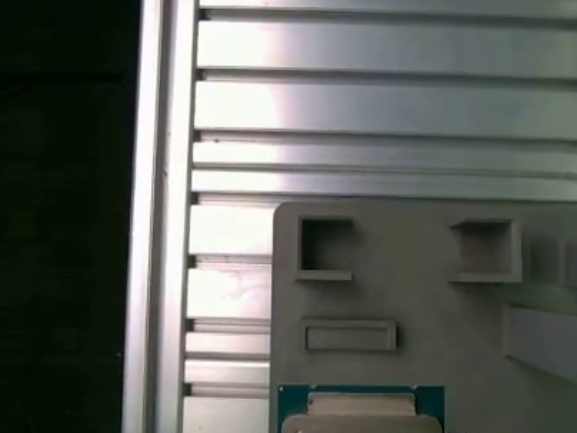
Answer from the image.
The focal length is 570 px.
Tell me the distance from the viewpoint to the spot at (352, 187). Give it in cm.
About 36.0 cm from the camera.
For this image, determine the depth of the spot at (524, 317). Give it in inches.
The spot at (524, 317) sits about 11.9 in away.
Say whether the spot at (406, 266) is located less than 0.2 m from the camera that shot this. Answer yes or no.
no
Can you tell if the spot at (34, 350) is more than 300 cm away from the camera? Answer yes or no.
no
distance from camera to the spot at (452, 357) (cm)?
Somewhere near 33.8 cm.
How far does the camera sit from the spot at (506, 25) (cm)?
Estimated at 36.3 cm.
